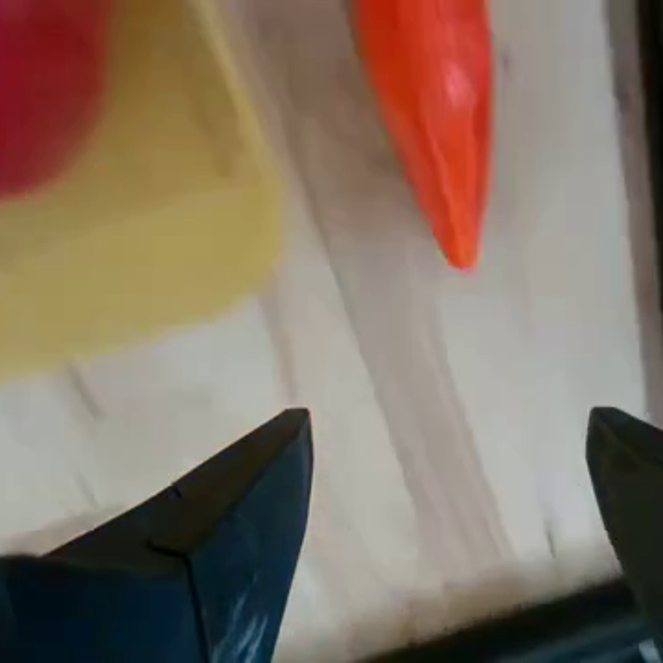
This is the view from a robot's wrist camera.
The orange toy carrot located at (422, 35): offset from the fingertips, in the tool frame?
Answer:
0.004 m to the left, 0.071 m up, 0.047 m forward
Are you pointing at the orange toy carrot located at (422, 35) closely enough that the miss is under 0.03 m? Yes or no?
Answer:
no
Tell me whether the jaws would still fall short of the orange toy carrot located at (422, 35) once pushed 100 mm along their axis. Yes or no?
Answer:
no
